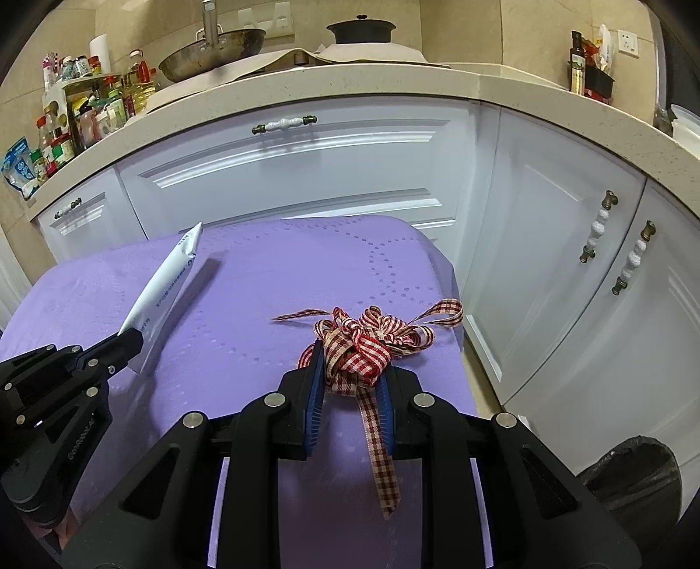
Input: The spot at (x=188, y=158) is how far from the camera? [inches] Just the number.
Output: 16.7
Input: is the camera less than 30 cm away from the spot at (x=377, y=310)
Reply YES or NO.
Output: YES.
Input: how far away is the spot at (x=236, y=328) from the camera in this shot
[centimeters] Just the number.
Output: 17.7
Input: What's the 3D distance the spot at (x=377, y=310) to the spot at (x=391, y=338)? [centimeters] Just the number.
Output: 2.6
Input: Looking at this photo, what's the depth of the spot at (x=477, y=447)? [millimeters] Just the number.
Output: 63
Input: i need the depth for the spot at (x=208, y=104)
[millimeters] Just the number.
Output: 353
